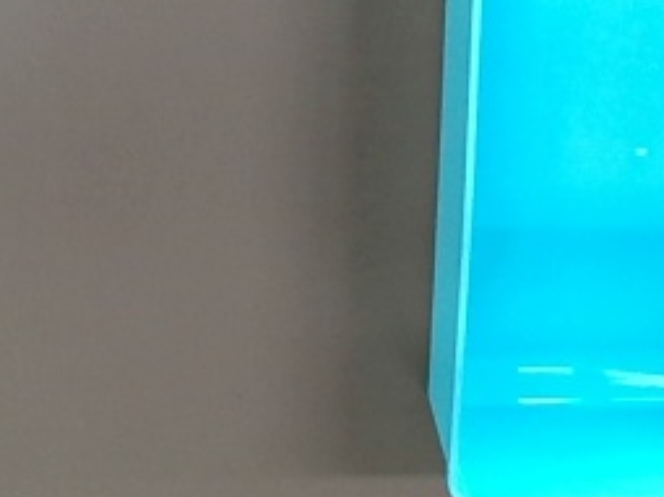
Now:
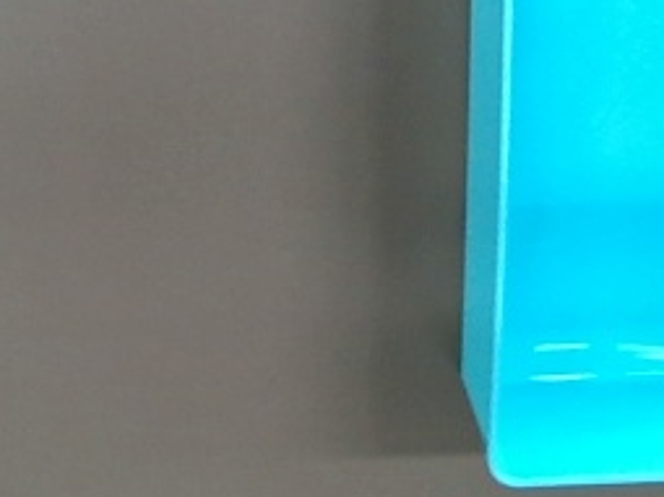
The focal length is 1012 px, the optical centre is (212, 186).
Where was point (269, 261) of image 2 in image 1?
[239, 277]
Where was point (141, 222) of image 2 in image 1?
[112, 235]
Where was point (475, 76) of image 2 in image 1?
[446, 99]
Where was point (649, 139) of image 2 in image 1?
[620, 165]
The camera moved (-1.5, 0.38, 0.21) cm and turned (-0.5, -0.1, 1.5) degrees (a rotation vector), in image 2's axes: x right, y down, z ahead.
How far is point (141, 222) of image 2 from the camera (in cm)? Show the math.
In image 1: (112, 235)
Lens distortion: small
With the camera's turn undone = (112, 235) rotated by (0.5, 0.1, -1.5) degrees = (115, 229)
Disparity in x = 115 − 141 = -26 px
Pixels from centre = 115 − 212 = -97 px
Depth = (focal length × move right − pixels from centre × move ahead) / disparity = (1012 × (-1.5) − (-97) × 0.21) / (-26) = (-1518 − (-20.37)) / (-26) = -1497.63 / (-26) = 57.6 cm
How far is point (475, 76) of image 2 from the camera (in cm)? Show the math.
In image 1: (446, 99)
Lens distortion: small
With the camera's turn undone = (446, 99) rotated by (0.5, 0.1, -1.5) degrees = (446, 84)
Disparity in x = 446 − 475 = -29 px
Pixels from centre = 446 − 212 = 234 px
Depth = (focal length × move right − pixels from centre × move ahead) / disparity = (1012 × (-1.5) − 234 × 0.21) / (-29) = (-1518 − 49.14) / (-29) = -1567.14 / (-29) = 54.0 cm
